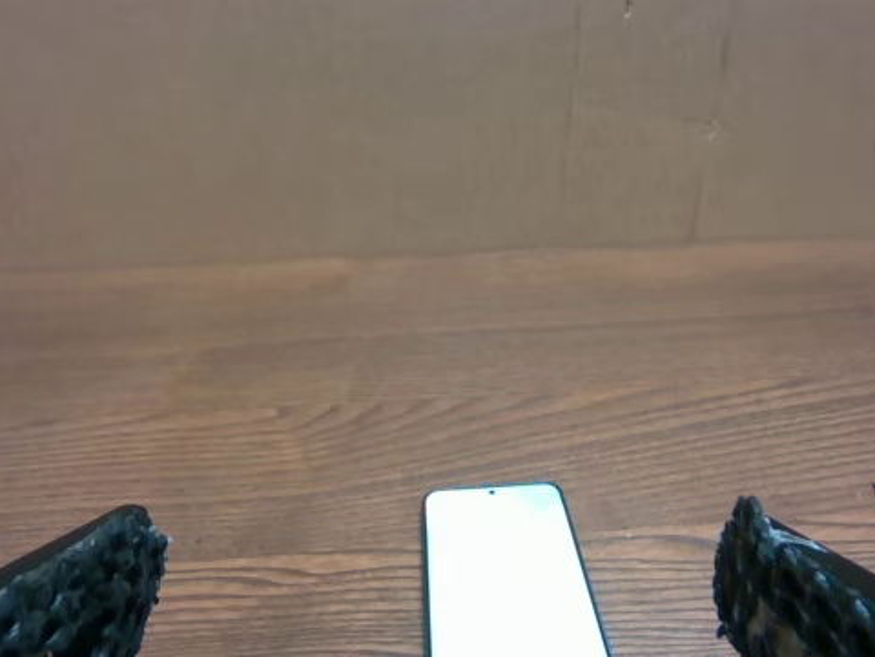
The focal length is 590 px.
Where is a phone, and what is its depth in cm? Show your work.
Pixel: (509, 592)
Edge pixels: (425, 574), (583, 569)
Size in the image = sqrt((583 - 425)**2 + (574 - 569)**2) = 158 px
True size ~ 7.5 cm
Depth = focal length * true size / size in the image = 590 * 7.5 / 158 = 28.0 cm
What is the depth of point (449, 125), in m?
0.573
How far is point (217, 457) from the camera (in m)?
0.363
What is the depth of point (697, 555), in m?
0.294
